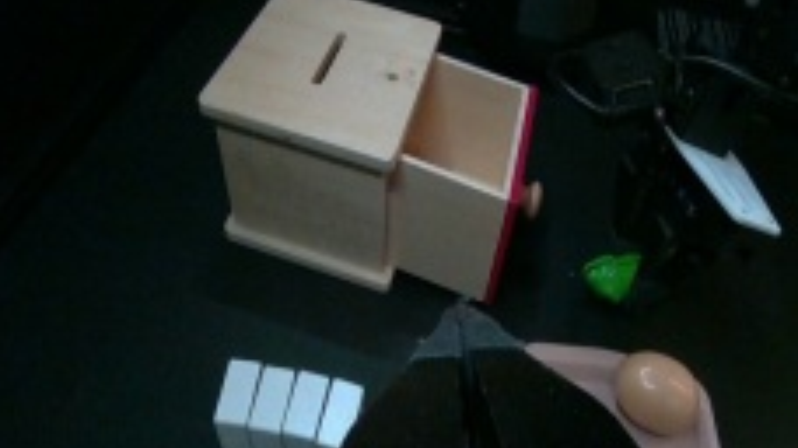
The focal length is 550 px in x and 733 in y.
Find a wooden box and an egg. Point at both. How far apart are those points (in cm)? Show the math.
Wooden box: at (351, 148), depth ≈ 35.9 cm
Egg: at (656, 393), depth ≈ 35.9 cm
Difference in the image plane ≈ 23.3 cm
Depth difference = 35.9 − 35.9 = 0.0 cm
Distance = √(difference in the image plane² + depth difference²) = √(23.3² + 0.0²) = 23.3 cm
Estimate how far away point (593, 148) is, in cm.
54.5
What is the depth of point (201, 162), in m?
0.486
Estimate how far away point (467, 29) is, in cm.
64.3
